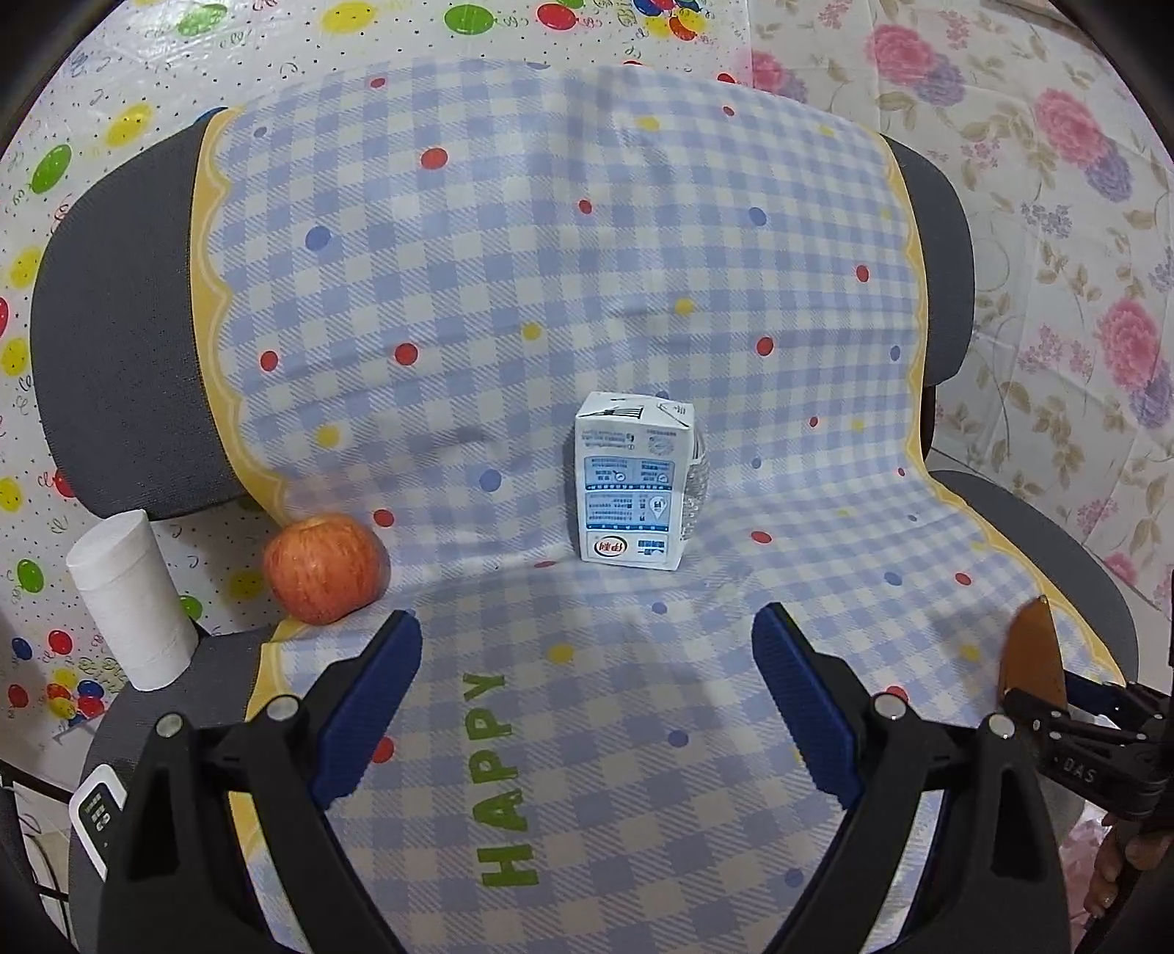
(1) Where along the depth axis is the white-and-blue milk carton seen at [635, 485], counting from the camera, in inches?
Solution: approximately 10.6 inches
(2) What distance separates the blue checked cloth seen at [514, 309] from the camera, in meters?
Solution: approximately 0.236 meters
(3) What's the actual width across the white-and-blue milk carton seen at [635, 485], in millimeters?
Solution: approximately 82 millimeters
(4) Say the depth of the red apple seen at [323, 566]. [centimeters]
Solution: approximately 23.5 centimeters
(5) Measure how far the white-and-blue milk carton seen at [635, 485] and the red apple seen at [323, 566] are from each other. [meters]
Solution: approximately 0.195 meters
